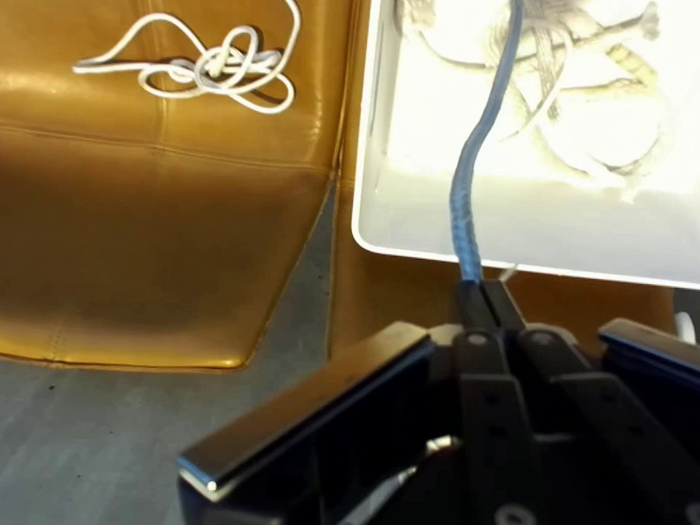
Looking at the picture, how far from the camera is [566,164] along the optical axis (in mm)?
575

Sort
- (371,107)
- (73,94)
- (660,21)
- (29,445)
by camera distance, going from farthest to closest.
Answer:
(73,94)
(29,445)
(660,21)
(371,107)

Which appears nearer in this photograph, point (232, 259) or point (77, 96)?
point (232, 259)

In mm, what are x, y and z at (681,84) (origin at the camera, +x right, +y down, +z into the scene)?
(334, -179, 517)

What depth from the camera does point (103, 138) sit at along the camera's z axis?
639mm

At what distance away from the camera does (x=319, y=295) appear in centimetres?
73.9

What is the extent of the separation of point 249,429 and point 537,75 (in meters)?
0.518

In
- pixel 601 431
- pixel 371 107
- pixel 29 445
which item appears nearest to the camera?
pixel 601 431

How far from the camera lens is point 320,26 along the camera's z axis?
1.770ft

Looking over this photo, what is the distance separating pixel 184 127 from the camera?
24.82 inches

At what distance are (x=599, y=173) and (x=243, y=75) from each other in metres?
0.402

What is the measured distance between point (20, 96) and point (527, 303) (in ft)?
1.982

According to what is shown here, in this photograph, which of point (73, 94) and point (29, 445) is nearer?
point (29, 445)

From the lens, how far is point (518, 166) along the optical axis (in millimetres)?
591

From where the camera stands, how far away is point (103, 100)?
0.623 metres

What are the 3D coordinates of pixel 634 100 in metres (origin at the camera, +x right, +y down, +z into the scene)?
(0.292, -0.166, 0.530)

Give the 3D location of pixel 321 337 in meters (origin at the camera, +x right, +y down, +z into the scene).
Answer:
(-0.035, 0.096, 0.684)

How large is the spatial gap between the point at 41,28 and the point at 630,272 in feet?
2.136

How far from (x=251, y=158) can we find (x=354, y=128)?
12.8 centimetres

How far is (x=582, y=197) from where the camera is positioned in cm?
58.4

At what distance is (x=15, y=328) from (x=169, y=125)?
26.9cm

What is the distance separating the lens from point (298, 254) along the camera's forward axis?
55.7cm

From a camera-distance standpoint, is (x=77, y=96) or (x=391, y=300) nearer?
(x=391, y=300)
